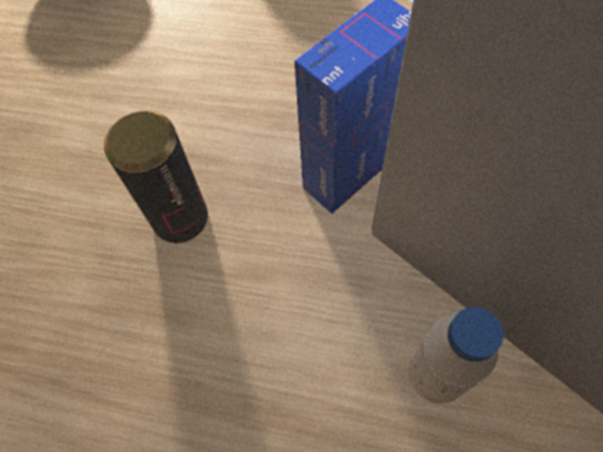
quick check: the can at column 157, row 174 or the bottle at column 456, row 354 closer to cam?
Answer: The bottle
What depth does the camera see the box at column 349, row 101 at? I need it in centimeters.
Answer: 37.6cm
Of pixel column 284, row 137 and pixel column 398, row 238, is the latter farther from the camera? Reply YES or NO.
Answer: NO
Depth order question: does pixel column 408, row 140 come after pixel column 288, row 238 going away from the camera? Reply YES or NO.
Answer: NO
Could you check if pixel column 43, row 357 is closer to the camera than 80cm? Reply YES or NO.
Answer: YES
Estimate the camera's range to pixel column 188, row 177. I need it in centimeters.
Answer: 43.4cm
the depth at pixel column 362, row 194? I need it in centimeters.
Answer: 51.9cm
